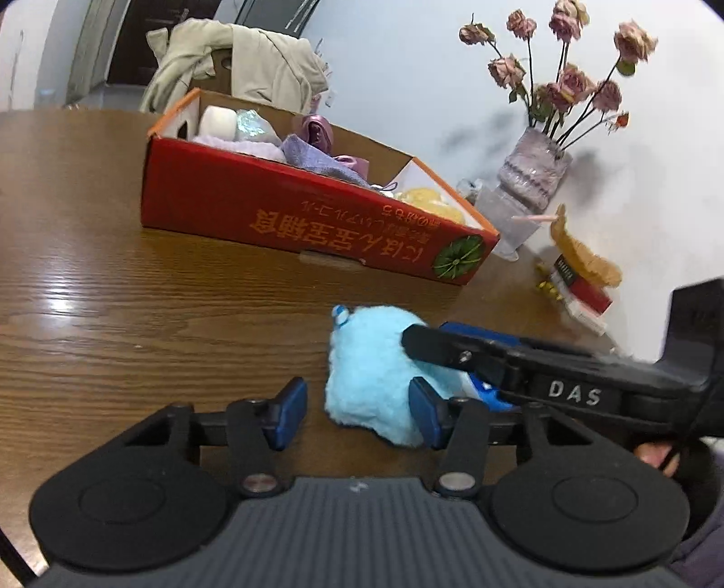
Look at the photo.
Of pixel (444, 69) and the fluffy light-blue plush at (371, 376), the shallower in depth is the fluffy light-blue plush at (371, 376).
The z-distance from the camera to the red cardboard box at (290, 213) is 9.5 inches.
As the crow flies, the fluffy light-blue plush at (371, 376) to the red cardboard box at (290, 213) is 5.5 inches.
